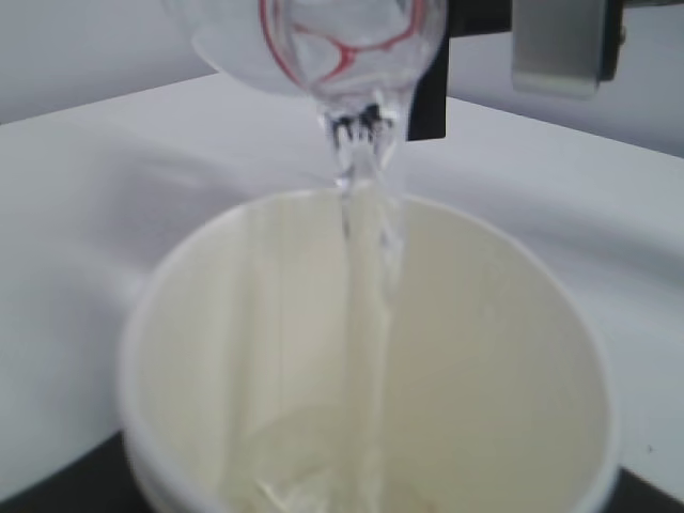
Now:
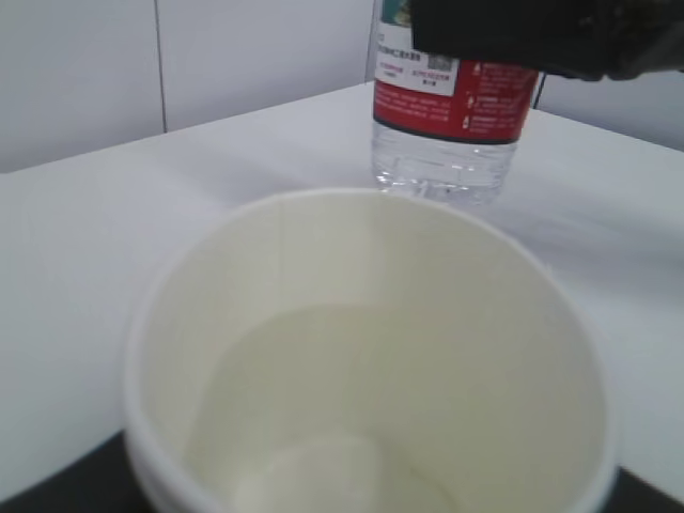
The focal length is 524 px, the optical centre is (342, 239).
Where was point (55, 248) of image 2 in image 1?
out of view
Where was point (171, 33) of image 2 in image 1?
out of view
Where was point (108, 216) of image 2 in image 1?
out of view
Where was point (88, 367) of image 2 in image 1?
out of view
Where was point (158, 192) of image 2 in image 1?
out of view
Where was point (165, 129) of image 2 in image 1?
out of view
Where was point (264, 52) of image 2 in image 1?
[116, 30]
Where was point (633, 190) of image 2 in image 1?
[503, 164]
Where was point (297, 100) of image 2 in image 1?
[164, 83]
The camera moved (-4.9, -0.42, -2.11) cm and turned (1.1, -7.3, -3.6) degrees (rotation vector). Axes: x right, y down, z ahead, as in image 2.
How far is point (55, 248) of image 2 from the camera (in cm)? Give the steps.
Same point in image 1: out of view, so can't triangulate
Estimated depth ≈ 26.6 cm
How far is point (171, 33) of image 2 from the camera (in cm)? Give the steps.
Same point in image 1: out of view, so can't triangulate
Estimated depth ≈ 41.0 cm
